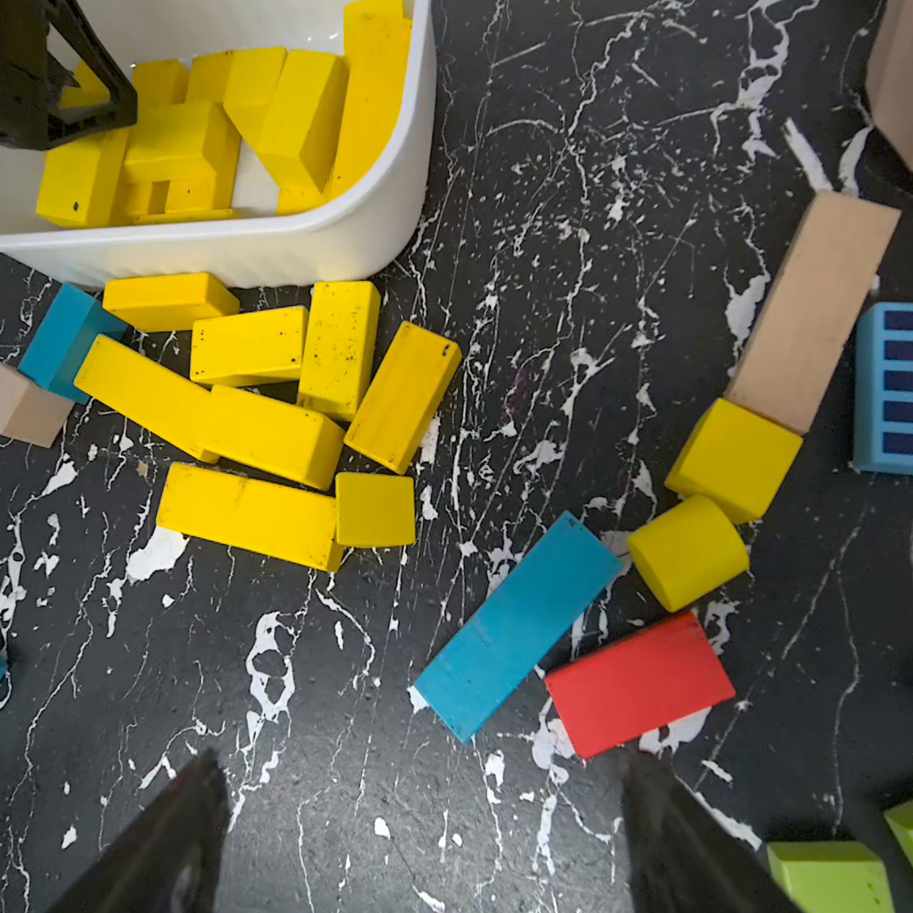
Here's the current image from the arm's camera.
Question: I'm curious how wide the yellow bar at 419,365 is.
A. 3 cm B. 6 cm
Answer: A

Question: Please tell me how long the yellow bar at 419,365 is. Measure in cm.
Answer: 6 cm.

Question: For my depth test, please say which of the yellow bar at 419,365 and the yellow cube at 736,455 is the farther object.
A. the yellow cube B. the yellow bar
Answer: B

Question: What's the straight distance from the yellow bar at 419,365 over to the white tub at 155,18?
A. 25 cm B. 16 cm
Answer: A

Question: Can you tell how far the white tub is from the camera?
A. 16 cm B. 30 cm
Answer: B

